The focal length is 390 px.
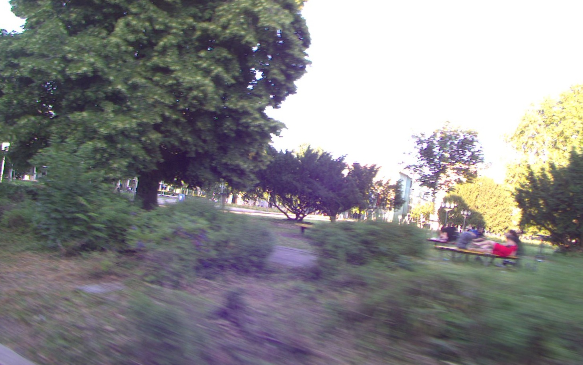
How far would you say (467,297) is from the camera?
4140 mm

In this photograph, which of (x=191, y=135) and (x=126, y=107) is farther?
(x=191, y=135)

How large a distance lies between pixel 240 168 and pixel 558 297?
34.5 ft

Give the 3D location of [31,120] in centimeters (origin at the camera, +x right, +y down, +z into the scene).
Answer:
(-643, -146, 993)

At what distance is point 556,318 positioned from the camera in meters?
3.02

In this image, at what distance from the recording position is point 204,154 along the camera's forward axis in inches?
540

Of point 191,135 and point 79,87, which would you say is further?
point 191,135

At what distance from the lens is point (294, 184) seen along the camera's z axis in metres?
23.5

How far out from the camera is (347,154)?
27.5 m

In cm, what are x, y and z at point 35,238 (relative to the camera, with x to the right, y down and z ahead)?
(-512, 109, 785)

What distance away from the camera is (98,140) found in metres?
9.82

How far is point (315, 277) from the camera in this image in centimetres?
666

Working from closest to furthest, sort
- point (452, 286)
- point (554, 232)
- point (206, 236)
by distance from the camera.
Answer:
1. point (452, 286)
2. point (206, 236)
3. point (554, 232)

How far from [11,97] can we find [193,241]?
303 inches

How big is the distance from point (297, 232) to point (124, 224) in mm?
11176

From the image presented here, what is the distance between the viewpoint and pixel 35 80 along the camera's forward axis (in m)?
9.59

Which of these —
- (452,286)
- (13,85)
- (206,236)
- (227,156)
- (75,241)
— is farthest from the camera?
(227,156)

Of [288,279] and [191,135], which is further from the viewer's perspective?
[191,135]

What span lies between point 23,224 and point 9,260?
2458 mm

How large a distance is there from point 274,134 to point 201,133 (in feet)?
7.72

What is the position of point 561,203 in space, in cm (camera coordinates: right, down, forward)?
(1432, 106, 2058)

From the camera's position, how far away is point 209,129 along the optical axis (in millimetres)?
13031

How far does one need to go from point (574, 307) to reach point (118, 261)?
6.60m
